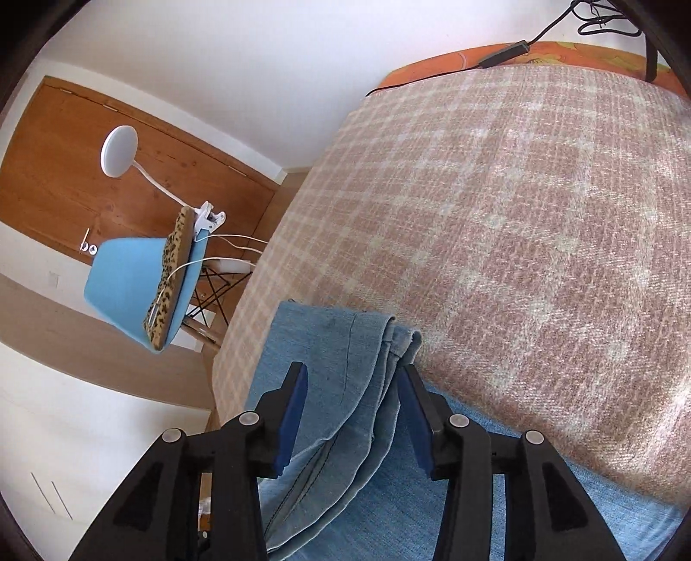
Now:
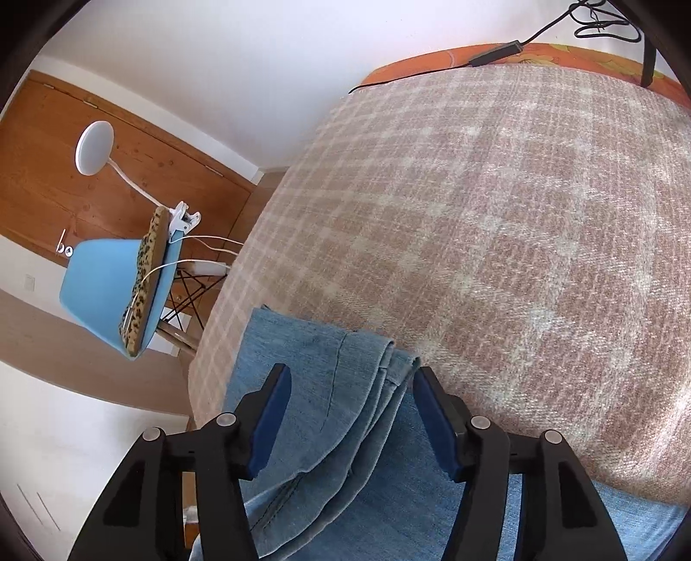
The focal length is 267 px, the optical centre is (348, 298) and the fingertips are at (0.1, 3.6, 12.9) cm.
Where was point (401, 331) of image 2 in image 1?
[412, 322]
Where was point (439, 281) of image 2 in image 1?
[447, 276]
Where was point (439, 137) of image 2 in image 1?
[451, 140]
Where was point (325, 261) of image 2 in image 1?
[345, 258]
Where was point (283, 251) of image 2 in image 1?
[306, 249]
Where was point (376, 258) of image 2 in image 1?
[391, 255]
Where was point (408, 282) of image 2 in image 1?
[420, 277]
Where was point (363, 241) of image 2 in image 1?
[380, 239]
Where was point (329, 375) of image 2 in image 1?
[343, 353]
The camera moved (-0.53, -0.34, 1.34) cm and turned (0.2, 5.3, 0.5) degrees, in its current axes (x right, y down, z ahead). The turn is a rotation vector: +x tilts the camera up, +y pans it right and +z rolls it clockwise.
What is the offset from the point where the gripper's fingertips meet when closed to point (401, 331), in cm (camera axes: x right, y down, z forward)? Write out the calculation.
In image 1: (412, 322)
Lens distortion: small
With the camera's turn undone = (412, 322) rotated by (-0.2, -5.3, -0.5) degrees = (387, 322)
Disparity in x = 387 - 401 = -14 px
Pixels from centre = 387 - 348 = 39 px
Depth = (focal length * move right - pixels from centre * move ahead) / disparity = (267 * (-0.53) - 39 * 1.34) / (-14) = (-141.51 - 52.26) / (-14) = -193.77 / (-14) = 13.8 cm
Right of the camera = (x - centre x) * depth / focal length = (401 - 348) * 13.8 / 267 = 2.7 cm
Down from the camera = (y - centre y) * depth / focal length = (331 - 298) * 13.8 / 267 = 1.7 cm
Offset = (right, down, depth) - fingertips = (2.7, 1.7, 13.8) - (0.1, 3.6, 12.9) = (2.6, -1.9, 0.9) cm
Is that point where the fingertips would close? maybe
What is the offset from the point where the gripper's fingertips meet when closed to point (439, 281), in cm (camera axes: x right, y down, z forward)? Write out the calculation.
In image 1: (447, 276)
Lens distortion: too large to triangulate
Depth by eye ≈ 13.7 cm
Right of the camera ≈ 4.9 cm
Down from the camera ≈ -0.9 cm
Offset = (right, down, depth) - fingertips = (4.9, -0.9, 13.7) - (0.1, 3.6, 12.9) = (4.8, -4.5, 0.8) cm
Is that point where the fingertips would close? no
